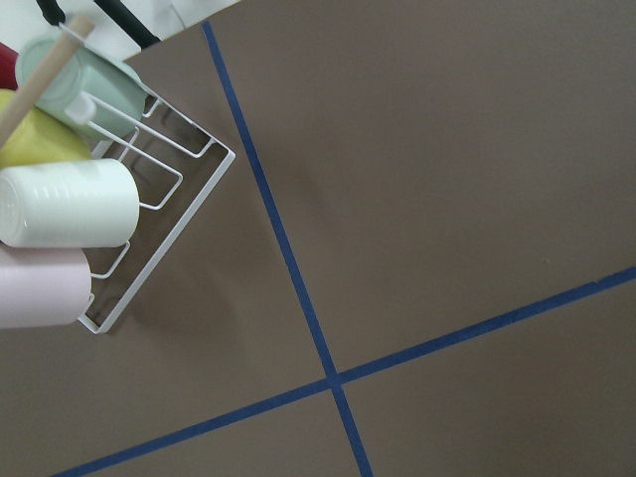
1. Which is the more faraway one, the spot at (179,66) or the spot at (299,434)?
The spot at (179,66)
